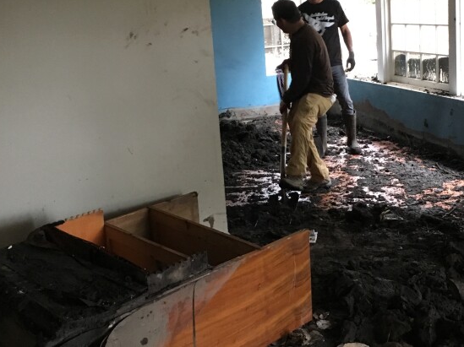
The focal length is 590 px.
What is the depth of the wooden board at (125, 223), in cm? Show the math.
Endpoints: (105, 222), (148, 222)
Actual size ≈ 20.5 cm
Size in pixels = 148 − 105 = 43 px
Distance = focal length × actual size ÷ size in pixels = 590 × 20.5 ÷ 43 = 281.3 cm
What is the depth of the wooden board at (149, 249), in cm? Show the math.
Endpoints: (104, 226), (185, 259)
Actual size ≈ 38.0 cm
Size in pixels = √((185 − 104)² + (259 − 226)²) = 87 px
Distance = focal length × actual size ÷ size in pixels = 590 × 38.0 ÷ 87 = 257.7 cm
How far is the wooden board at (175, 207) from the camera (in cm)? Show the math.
Endpoints: (150, 206), (199, 222)
Actual size ≈ 25.8 cm
Size in pixels = √((199 − 150)² + (222 − 206)²) = 52 px
Distance = focal length × actual size ÷ size in pixels = 590 × 25.8 ÷ 52 = 292.7 cm
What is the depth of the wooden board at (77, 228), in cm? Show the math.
Endpoints: (56, 227), (104, 227)
Actual size ≈ 21.8 cm
Size in pixels = 104 − 56 = 48 px
Distance = focal length × actual size ÷ size in pixels = 590 × 21.8 ÷ 48 = 268.0 cm
